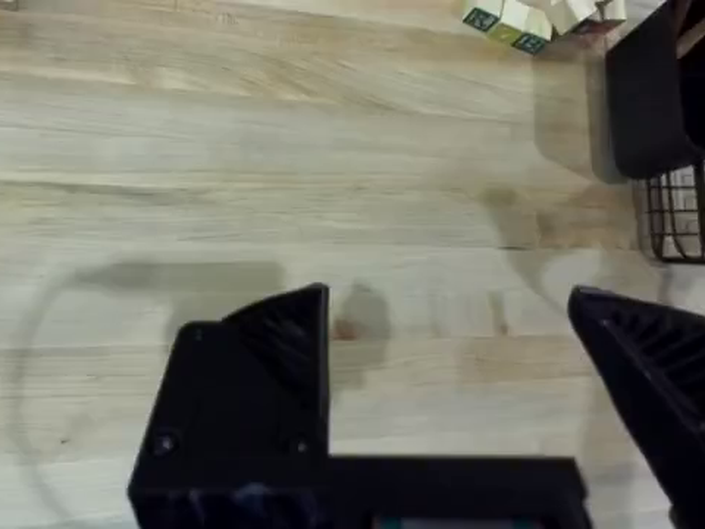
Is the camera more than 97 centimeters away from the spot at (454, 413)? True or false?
false

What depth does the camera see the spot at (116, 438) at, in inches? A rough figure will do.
about 17 inches

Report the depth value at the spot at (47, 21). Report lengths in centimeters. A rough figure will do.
about 45 centimeters

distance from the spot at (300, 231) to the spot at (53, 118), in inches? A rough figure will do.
about 9 inches

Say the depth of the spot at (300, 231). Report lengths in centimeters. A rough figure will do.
about 50 centimeters

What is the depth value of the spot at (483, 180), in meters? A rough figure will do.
about 0.57 meters

